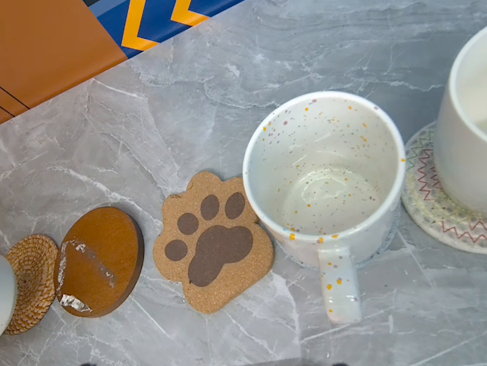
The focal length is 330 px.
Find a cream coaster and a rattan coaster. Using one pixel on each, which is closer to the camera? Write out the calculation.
Cream coaster: pixel (458, 226), depth ≈ 23.1 cm
Rattan coaster: pixel (33, 255), depth ≈ 38.8 cm
Depths: 23.1 < 38.8
Closer to the camera: cream coaster
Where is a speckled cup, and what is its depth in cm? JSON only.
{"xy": [323, 172], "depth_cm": 27.2}
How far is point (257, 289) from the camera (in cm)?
27.7
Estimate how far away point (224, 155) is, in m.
0.340
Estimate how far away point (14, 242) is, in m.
0.418
